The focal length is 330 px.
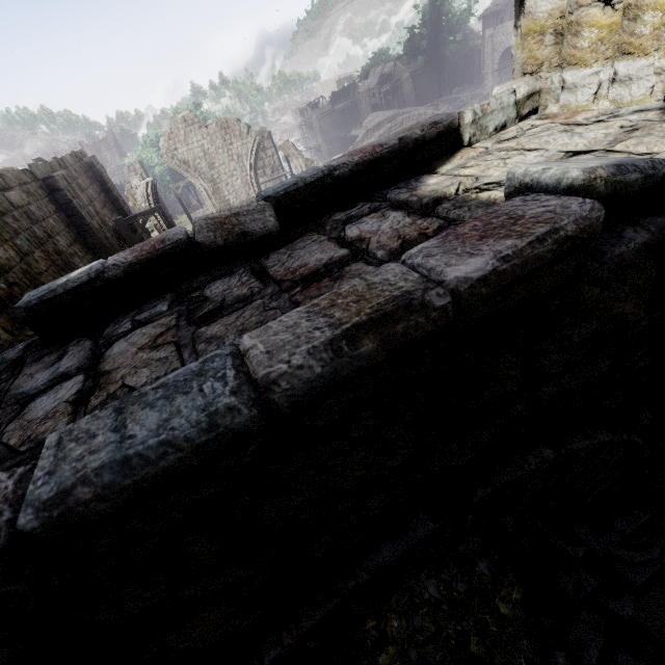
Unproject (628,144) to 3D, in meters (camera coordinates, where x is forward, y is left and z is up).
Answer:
(1.84, -1.64, 1.04)

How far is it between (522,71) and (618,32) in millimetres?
694

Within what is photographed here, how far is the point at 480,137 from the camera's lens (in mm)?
2699

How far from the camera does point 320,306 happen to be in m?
0.97

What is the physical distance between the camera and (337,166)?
7.85 ft

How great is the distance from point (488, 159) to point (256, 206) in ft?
5.44

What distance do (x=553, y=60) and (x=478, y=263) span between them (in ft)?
9.70

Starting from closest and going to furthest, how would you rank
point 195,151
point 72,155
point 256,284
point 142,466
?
1. point 142,466
2. point 256,284
3. point 72,155
4. point 195,151

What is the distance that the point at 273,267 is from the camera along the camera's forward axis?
1982mm

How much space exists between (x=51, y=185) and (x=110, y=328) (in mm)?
10903

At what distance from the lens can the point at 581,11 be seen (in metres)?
2.30

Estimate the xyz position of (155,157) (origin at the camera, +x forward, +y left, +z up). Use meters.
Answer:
(38.62, 20.58, 20.34)

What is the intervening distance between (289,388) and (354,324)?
231 mm

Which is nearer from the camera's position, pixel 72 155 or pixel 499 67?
pixel 72 155

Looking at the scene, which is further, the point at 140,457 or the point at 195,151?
the point at 195,151

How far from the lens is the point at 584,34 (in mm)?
2342

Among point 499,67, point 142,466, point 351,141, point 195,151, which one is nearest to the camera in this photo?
point 142,466

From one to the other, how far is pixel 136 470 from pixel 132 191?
3239 centimetres

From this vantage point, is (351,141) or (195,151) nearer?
(195,151)

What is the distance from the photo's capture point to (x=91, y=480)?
713mm

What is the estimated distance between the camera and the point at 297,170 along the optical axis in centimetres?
2123

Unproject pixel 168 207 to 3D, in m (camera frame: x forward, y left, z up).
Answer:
(61.28, 30.16, 23.08)

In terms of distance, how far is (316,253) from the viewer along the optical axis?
196 centimetres
